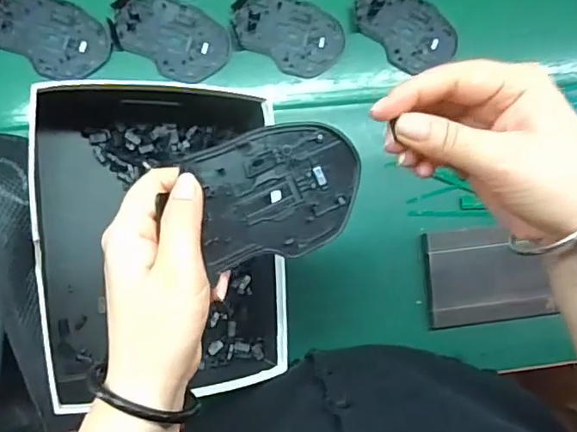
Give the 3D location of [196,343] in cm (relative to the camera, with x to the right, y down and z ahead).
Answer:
(-4.8, 6.8, 28.0)

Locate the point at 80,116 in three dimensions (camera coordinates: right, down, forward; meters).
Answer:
(-0.181, -0.085, 0.475)

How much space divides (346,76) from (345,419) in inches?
14.80

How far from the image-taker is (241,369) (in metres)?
0.492

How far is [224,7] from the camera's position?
0.551m

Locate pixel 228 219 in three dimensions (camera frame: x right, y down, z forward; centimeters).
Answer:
(-3.4, 0.3, 30.5)

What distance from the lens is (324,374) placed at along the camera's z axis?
364 millimetres

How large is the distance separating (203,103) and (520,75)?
303mm

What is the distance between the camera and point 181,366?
27.5cm

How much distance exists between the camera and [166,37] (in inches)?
21.66

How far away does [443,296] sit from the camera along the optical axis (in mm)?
547

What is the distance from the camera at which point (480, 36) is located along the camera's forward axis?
2.236ft

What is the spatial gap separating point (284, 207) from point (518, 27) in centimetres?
49.1

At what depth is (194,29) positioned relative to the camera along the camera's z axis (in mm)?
550

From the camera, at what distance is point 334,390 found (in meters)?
0.334
